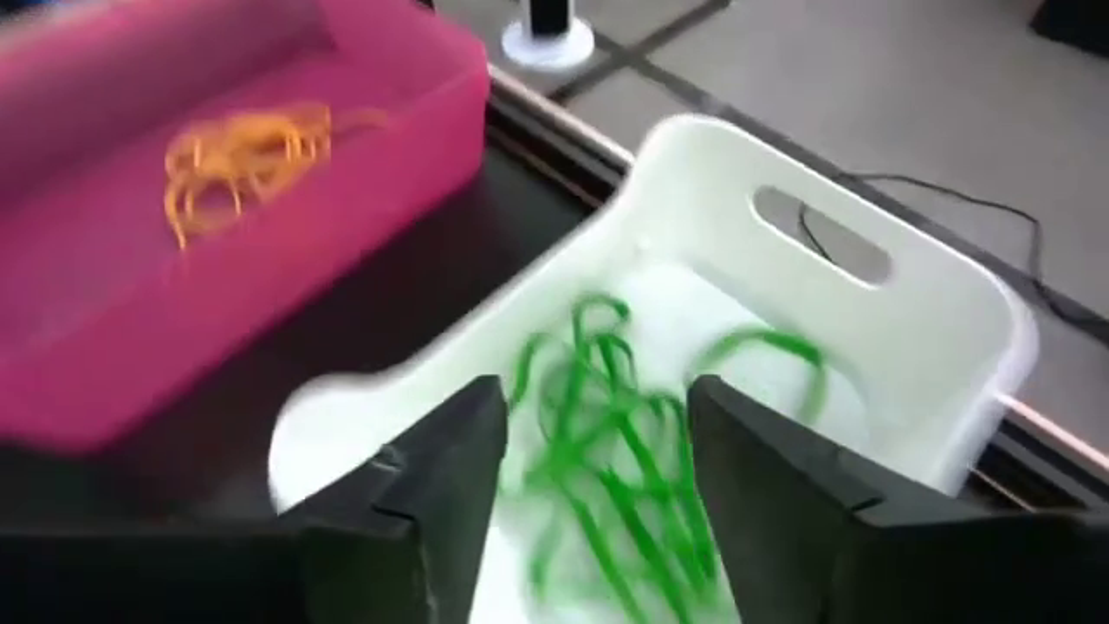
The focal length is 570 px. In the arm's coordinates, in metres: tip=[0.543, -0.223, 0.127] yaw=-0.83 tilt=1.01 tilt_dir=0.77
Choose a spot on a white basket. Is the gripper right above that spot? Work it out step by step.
White basket: at (901, 330)
Going straight down, the gripper lands at: (599, 554)
Gap right in the picture ≈ 0.112 m
Gap up in the picture ≈ 0.065 m
Picture right, in the arm's axes = (cos(yaw), sin(yaw)) = (cos(-0.83), sin(-0.83)) = (0.675, -0.738)
Picture up, in the arm's axes = (-sin(yaw), cos(yaw)) = (0.738, 0.675)
Move = gap right × picture right + gap up × picture up = 0.112 × (0.675, -0.738) + 0.065 × (0.738, 0.675) = (0.124, -0.039) m
Goal = tip + move = (0.543, -0.223) + (0.124, -0.039) = (0.667, -0.262) m
Length of the move = √(0.124² + (-0.039)²) = 0.130 m
Lined up (within 0.02 m)? 0.130 ≥ 0.02, so no
